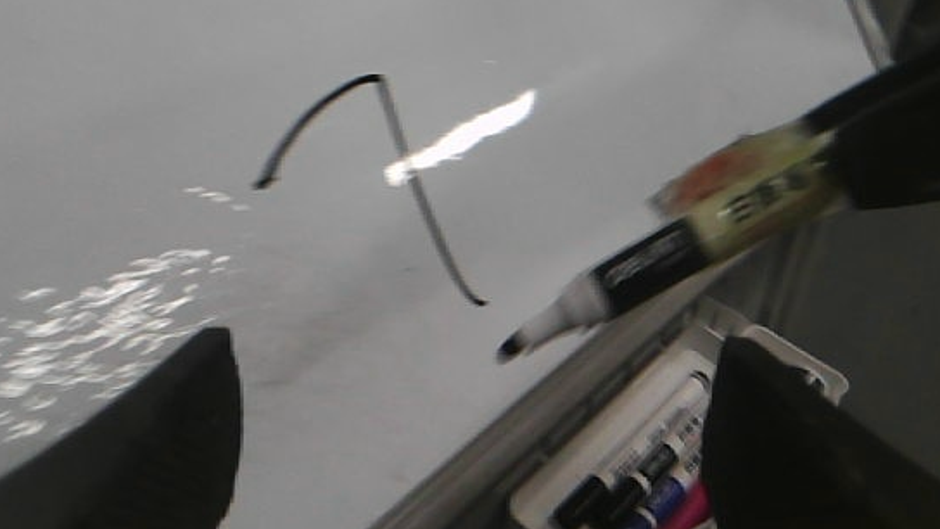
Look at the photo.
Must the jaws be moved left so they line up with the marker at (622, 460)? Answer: no
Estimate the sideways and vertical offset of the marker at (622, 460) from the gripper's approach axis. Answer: right 89 mm; down 275 mm
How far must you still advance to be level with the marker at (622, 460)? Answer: 310 mm
